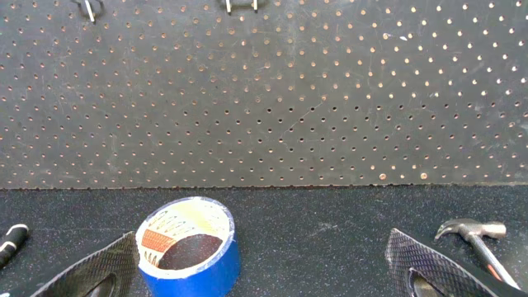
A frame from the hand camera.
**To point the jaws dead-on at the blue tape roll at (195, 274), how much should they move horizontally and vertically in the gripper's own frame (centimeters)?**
Aligning the claw with the blue tape roll at (195, 274) in the gripper's frame takes 5.2 cm to the left and 10.6 cm down.

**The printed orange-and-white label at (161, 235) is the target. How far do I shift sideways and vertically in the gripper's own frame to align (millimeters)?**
The alignment correction needed for the printed orange-and-white label at (161, 235) in the end effector's frame is 103 mm to the left and 127 mm down.

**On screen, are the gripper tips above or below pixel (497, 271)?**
In the camera image, the gripper tips are above pixel (497, 271).

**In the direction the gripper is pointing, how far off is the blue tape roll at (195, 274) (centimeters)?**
The blue tape roll at (195, 274) is 6.1 cm ahead.

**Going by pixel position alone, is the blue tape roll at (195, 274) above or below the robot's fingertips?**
In the shot, the blue tape roll at (195, 274) is below the robot's fingertips.

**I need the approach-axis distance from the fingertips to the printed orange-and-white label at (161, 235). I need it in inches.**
About 4.7 in, forward only.

